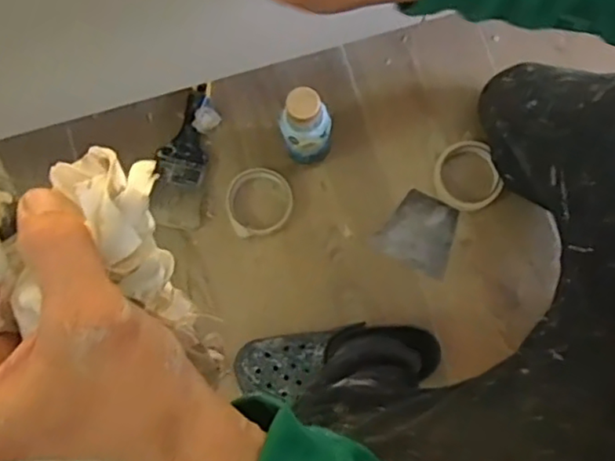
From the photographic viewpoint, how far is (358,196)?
0.859 meters

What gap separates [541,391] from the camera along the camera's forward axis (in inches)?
17.34

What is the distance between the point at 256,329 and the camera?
834 millimetres

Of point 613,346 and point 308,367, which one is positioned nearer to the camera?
point 613,346

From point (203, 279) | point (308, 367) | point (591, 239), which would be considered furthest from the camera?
point (203, 279)

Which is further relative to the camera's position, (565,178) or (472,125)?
(472,125)

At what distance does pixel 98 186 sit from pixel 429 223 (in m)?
0.668

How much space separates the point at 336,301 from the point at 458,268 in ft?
0.563

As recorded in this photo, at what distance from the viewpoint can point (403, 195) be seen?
0.857 m

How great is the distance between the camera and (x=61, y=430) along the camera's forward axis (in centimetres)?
22.6

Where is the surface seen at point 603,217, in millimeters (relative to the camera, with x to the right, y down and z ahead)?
(275, -12, 562)

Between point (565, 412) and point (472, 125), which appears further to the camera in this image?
point (472, 125)

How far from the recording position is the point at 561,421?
1.387 ft

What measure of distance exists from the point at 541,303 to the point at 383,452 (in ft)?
1.689

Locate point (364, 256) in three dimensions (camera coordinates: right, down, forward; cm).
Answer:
(7.7, 3.6, 83.9)

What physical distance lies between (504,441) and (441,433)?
45 mm

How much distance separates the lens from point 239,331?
83.7cm

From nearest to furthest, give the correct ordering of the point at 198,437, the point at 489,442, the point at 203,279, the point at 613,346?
the point at 198,437, the point at 489,442, the point at 613,346, the point at 203,279

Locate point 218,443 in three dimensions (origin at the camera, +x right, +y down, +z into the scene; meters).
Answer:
(-0.035, 0.085, 0.251)

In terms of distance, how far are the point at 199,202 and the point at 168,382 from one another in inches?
24.33

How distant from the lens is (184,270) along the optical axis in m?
0.846

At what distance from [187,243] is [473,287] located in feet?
1.279

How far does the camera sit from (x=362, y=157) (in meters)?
0.870
